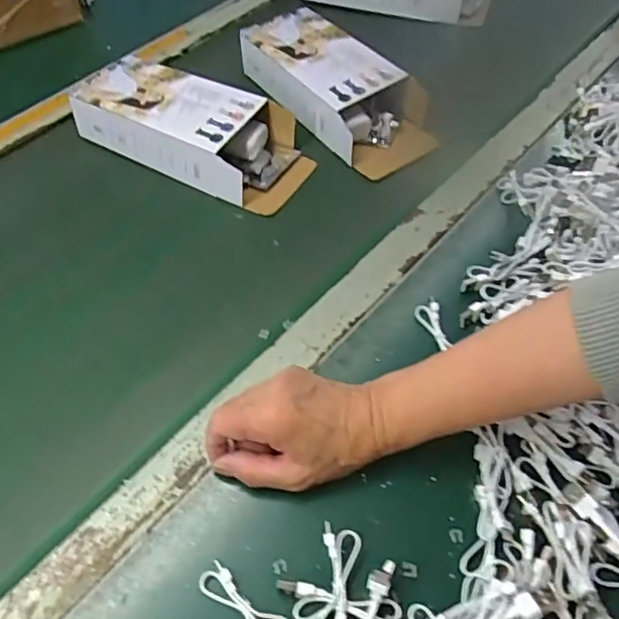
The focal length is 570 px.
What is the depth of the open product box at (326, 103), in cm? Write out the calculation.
Edge pixels: (264, 22), (421, 157)
Actual size ≈ 23.4 cm
Size in pixels = √((421 − 264)² + (157 − 22)²) = 207 px
Depth = focal length × actual size / size in pixels = 570 × 23.4 / 207 = 64.4 cm
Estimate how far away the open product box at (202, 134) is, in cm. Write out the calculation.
Edge pixels: (78, 83), (306, 180)
Actual size ≈ 26.5 cm
Size in pixels = √((306 − 78)² + (180 − 83)²) = 248 px
Depth = focal length × actual size / size in pixels = 570 × 26.5 / 248 = 60.9 cm
